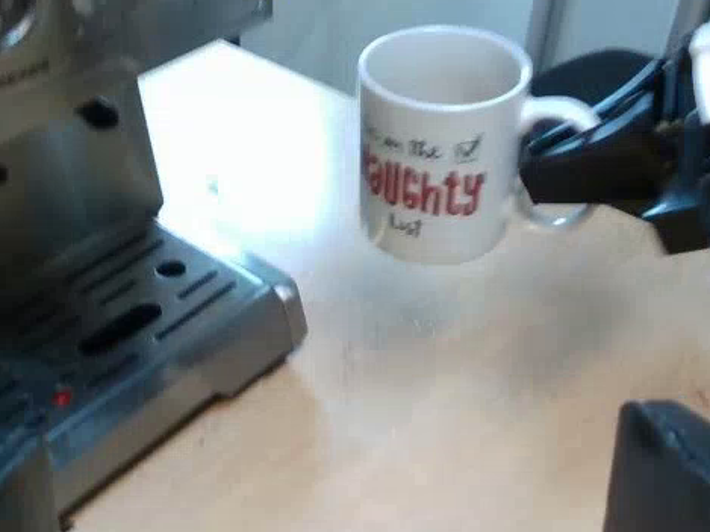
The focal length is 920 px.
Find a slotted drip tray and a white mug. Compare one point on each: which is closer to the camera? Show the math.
Slotted drip tray: pixel (137, 329), depth: about 52.5 cm
White mug: pixel (450, 108), depth: about 41.0 cm
Comparison: 41.0 < 52.5
Closer to the camera: white mug
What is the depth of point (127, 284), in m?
0.551
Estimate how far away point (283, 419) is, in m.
0.550
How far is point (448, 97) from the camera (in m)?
0.488
